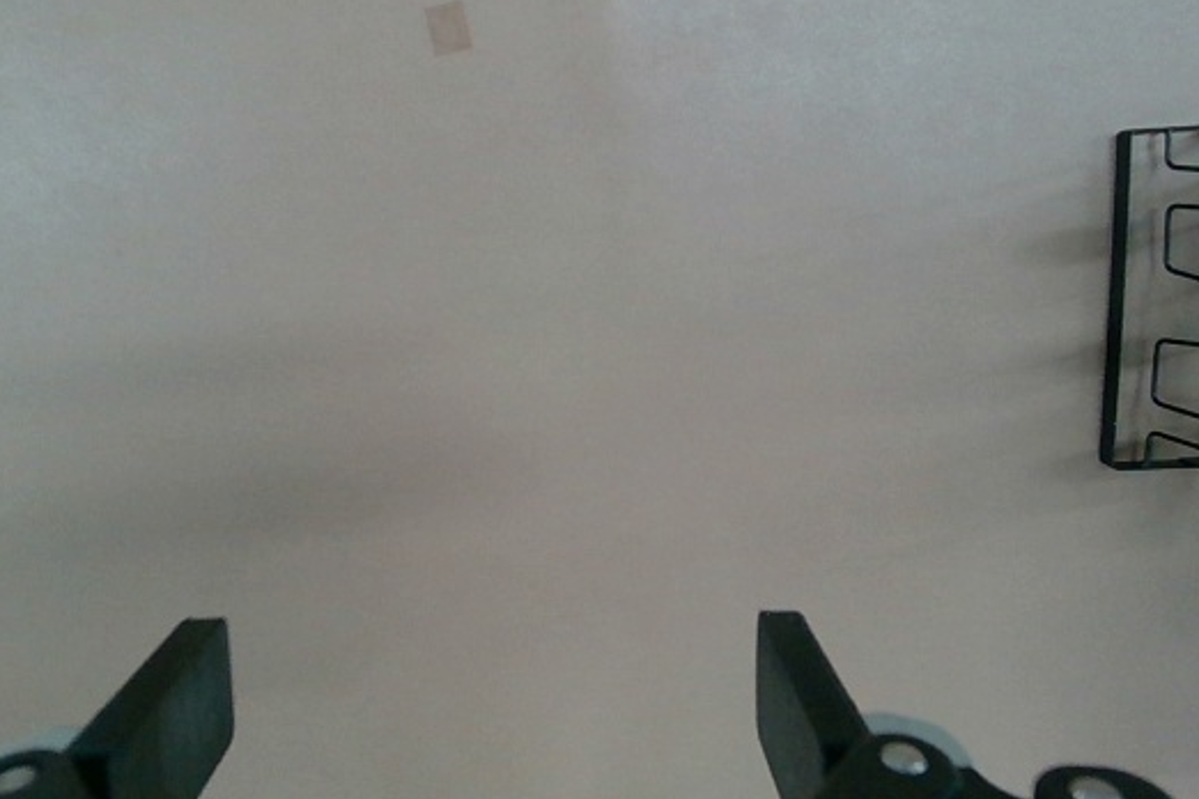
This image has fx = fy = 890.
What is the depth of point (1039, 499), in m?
0.606
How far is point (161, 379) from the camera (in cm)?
58.0
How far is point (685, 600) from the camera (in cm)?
61.1
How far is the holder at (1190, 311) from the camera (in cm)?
59.9
